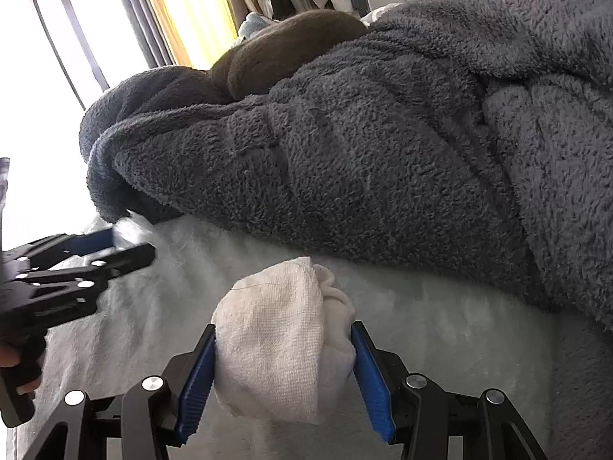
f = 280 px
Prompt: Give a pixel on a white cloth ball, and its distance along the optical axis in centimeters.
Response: (285, 349), 9.4 cm

